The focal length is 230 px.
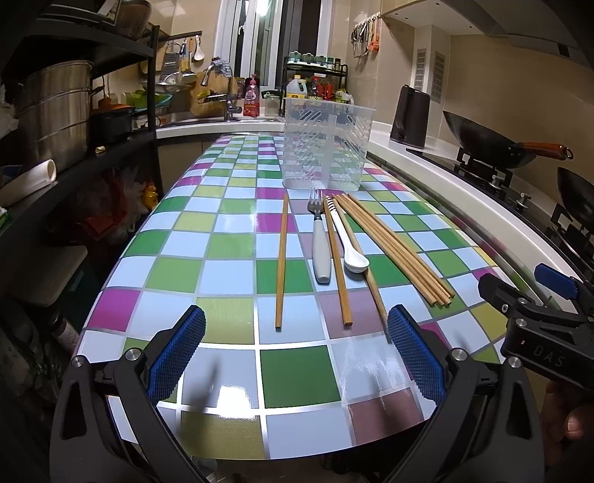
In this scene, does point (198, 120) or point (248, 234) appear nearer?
point (248, 234)

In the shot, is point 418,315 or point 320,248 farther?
point 320,248

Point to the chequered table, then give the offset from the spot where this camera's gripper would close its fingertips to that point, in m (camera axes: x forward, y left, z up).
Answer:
(230, 364), offset (-0.002, 0.043, -0.045)

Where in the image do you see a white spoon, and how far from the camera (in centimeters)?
(346, 242), 24.7 centimeters

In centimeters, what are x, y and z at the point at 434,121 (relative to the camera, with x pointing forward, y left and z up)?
(92.8, -72.6, 63.8)

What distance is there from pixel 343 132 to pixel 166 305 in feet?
1.135

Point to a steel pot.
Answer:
(56,108)

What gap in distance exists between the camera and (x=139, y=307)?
0.487 feet

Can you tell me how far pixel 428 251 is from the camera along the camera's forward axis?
25.6 centimetres

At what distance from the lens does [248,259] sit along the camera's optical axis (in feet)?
0.719

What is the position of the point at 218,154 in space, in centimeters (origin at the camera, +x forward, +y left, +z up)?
(53.5, 20.6, 22.5)

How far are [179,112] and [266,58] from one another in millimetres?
691

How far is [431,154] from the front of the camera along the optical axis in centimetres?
62.8

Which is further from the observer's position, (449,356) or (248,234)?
(248,234)

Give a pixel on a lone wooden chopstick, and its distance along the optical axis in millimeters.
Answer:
(282,260), 220 millimeters

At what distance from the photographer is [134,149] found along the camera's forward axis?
2.012ft

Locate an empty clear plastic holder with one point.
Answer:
(326, 149)

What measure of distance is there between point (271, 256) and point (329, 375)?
0.129 meters

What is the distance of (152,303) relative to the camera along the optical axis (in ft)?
0.506

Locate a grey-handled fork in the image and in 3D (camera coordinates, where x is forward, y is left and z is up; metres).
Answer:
(319, 242), at (0.237, -0.022, 0.000)

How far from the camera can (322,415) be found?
106mm

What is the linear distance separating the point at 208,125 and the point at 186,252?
82.5cm

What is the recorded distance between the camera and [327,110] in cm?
31.2
